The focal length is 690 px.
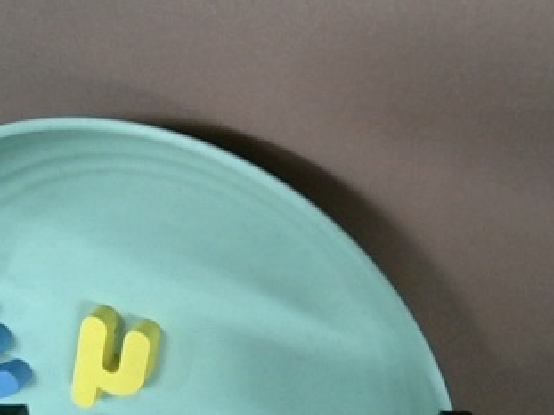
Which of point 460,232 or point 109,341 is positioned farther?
point 109,341

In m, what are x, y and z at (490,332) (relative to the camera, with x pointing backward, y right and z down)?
(-0.200, 0.062, 0.036)

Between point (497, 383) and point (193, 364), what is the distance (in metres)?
0.092

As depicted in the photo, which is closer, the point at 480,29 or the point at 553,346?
the point at 480,29

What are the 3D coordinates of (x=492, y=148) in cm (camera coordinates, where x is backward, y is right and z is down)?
(-18.3, 5.7, -1.6)

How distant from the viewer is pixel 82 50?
0.199m

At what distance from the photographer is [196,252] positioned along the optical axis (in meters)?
0.205

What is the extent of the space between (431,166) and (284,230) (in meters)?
0.044

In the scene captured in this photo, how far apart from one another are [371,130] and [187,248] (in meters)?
0.064

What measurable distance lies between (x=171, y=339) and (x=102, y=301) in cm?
2.5

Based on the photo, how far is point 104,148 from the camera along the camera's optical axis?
0.193 meters

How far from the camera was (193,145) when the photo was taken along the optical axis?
0.170m

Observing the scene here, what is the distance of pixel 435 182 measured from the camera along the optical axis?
0.621 ft

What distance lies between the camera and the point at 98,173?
0.202 metres

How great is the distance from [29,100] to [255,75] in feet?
0.235

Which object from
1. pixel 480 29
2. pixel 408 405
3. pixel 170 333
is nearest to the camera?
pixel 480 29

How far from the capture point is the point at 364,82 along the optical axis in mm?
185

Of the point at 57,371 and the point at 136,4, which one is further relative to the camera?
the point at 57,371

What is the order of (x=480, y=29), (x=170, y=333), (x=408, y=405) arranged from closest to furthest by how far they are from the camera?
(x=480, y=29) → (x=408, y=405) → (x=170, y=333)

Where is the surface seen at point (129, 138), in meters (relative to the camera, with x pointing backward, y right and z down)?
(-0.182, -0.039, -0.018)

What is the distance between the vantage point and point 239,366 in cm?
21.5

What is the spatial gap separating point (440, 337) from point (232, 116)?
0.088m

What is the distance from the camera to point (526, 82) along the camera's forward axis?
176mm
